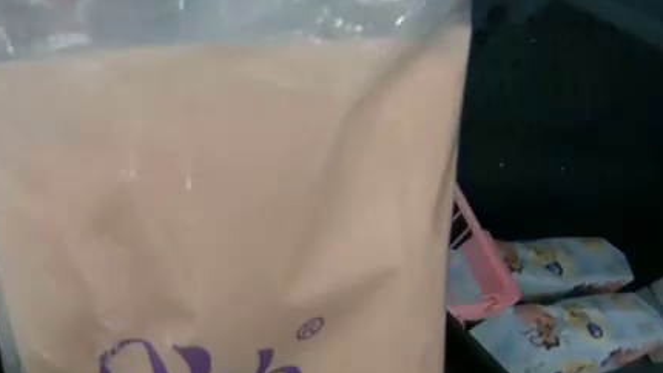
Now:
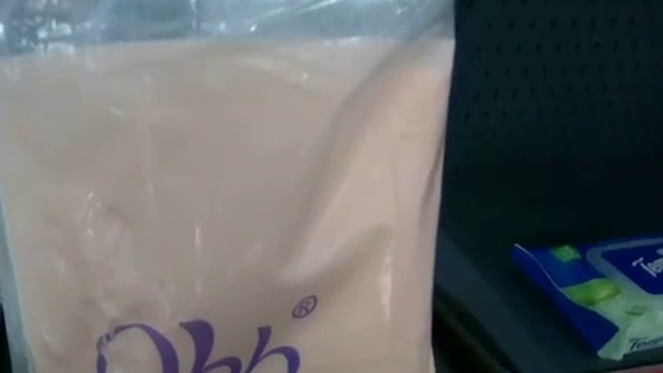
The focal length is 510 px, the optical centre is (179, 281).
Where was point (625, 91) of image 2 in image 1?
out of view
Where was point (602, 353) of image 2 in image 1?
out of view
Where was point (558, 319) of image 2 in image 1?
out of view
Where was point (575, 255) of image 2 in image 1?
out of view
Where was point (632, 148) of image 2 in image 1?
out of view
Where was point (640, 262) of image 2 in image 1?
out of view
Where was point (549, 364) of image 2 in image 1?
out of view
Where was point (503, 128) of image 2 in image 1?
out of view
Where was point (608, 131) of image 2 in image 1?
out of view
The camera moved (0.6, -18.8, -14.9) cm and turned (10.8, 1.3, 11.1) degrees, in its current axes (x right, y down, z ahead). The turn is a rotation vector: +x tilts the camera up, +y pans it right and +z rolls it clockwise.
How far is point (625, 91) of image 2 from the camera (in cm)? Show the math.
Match in image 1: out of view, so can't triangulate
Estimated depth: about 63.9 cm
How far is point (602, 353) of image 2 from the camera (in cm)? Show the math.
Match in image 1: out of view, so can't triangulate
Estimated depth: about 44.9 cm
